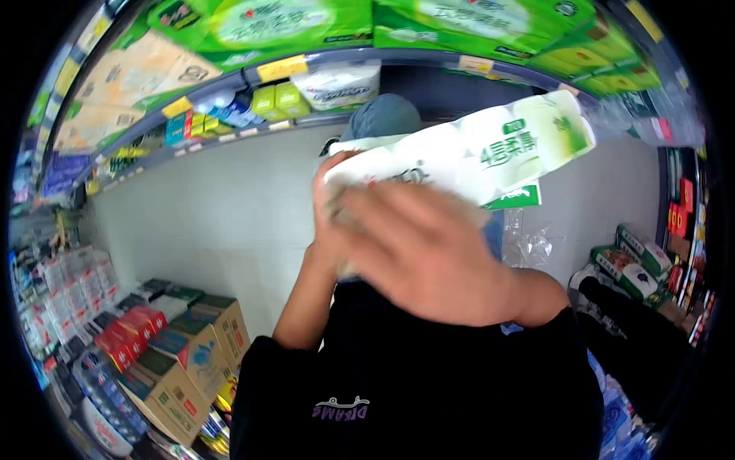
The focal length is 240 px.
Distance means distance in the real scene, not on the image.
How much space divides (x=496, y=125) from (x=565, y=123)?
120 millimetres

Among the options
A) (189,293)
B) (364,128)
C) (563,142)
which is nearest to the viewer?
(563,142)

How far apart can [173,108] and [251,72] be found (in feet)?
0.80

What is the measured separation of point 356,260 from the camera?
0.538ft

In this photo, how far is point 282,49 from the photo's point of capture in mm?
303

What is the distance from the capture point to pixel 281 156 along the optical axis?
86.7 cm

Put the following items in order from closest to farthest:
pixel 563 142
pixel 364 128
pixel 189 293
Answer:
pixel 563 142 < pixel 364 128 < pixel 189 293

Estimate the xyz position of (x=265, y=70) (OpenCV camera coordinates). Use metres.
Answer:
(-0.201, -0.335, 0.350)

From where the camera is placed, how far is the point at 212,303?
0.94 m

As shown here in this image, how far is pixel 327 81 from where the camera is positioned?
0.46 meters

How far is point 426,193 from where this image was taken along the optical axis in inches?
6.41

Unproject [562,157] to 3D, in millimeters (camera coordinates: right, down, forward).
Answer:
(229, -93, 191)

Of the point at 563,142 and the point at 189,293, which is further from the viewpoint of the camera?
the point at 189,293

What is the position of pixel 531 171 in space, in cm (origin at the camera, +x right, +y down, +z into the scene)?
(17.4, -6.9, 19.6)

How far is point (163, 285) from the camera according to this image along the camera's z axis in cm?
92.6

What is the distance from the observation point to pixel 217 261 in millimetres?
946

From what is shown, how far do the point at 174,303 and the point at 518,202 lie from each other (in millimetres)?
1338

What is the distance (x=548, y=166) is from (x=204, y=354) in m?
1.12

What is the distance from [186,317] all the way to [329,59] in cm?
109.0

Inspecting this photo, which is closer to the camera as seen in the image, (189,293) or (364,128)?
(364,128)

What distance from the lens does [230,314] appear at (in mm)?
903

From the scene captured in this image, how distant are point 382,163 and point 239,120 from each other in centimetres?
65.1
